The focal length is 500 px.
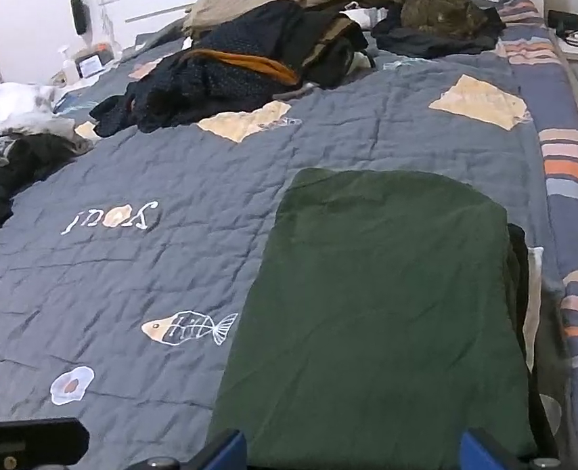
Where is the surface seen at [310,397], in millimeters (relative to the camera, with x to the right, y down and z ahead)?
(14, 116, 348)

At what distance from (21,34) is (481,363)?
2.517 metres

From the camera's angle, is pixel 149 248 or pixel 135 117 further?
pixel 135 117

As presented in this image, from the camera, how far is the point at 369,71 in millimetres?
1155

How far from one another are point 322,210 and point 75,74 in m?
1.811

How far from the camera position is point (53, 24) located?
78.46 inches

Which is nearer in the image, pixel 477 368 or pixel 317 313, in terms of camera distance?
pixel 477 368

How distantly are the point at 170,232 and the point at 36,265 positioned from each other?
0.267m

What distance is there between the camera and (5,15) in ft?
6.624

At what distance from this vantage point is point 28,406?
0.553 m

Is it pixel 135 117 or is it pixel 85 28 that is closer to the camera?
pixel 135 117

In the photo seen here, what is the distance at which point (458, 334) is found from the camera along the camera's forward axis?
0.344 metres

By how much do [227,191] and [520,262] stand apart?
20.34 inches

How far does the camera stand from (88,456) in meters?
0.469

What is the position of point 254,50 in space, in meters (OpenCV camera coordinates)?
(-0.087, -0.428, 1.111)

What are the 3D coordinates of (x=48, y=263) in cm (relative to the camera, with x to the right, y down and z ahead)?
(-41.9, 3.5, 80.5)

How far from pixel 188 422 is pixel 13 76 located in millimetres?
2405

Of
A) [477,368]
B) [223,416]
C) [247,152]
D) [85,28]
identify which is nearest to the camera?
[477,368]

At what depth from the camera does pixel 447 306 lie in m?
0.368

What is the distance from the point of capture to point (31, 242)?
2.878ft

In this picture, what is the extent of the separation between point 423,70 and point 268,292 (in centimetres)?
82.7

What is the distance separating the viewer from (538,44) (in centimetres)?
118.1

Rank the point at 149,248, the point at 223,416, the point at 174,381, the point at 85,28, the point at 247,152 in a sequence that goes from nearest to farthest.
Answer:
the point at 223,416 → the point at 174,381 → the point at 149,248 → the point at 247,152 → the point at 85,28
